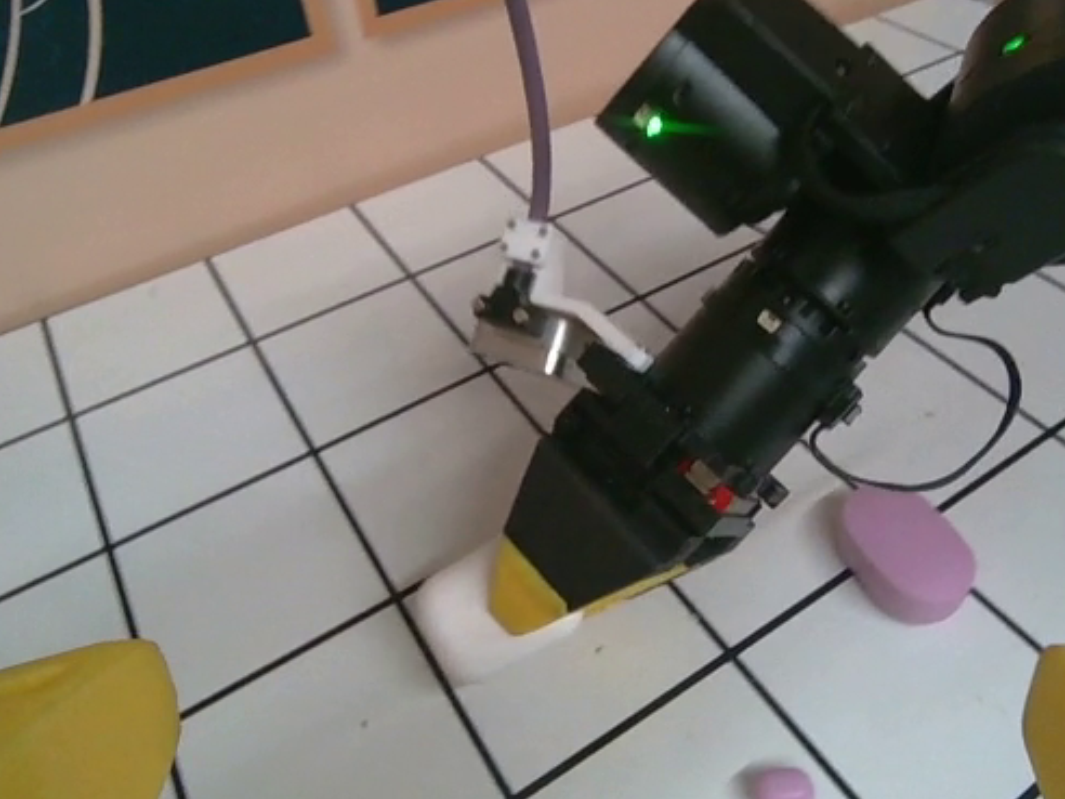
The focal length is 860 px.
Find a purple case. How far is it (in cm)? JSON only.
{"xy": [905, 551], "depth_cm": 34.2}
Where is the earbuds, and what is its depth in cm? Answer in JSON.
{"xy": [776, 791], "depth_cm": 28.8}
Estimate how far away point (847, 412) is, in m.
0.287
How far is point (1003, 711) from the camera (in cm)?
31.6
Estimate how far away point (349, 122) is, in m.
0.562
